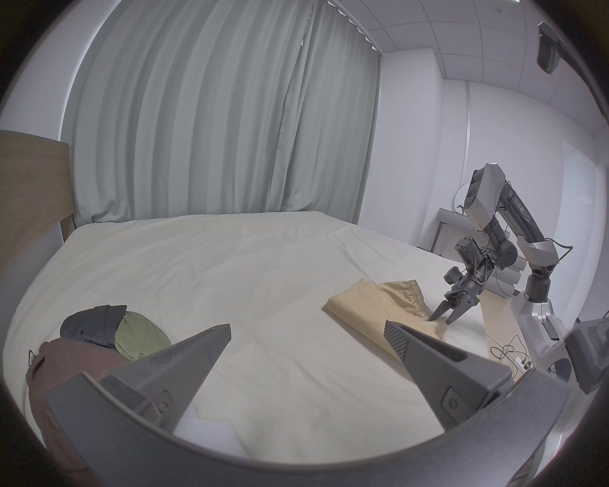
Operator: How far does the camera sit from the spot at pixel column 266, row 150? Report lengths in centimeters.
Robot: 117 cm.
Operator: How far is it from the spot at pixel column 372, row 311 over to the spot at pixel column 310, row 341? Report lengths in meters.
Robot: 0.15 m.
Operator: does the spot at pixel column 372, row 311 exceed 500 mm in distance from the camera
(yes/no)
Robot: No.
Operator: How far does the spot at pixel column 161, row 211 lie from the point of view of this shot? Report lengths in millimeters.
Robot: 815 mm.
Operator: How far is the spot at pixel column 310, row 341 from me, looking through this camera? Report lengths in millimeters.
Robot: 280 mm.
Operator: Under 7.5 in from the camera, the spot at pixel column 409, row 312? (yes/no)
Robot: No.
